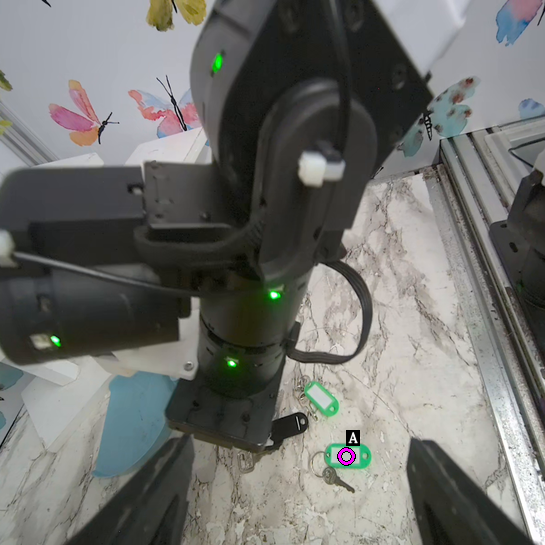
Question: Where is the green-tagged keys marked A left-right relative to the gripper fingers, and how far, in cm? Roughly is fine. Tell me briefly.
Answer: Probably 5cm to the right.

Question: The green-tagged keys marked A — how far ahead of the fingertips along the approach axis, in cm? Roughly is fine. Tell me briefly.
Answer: 14cm more.

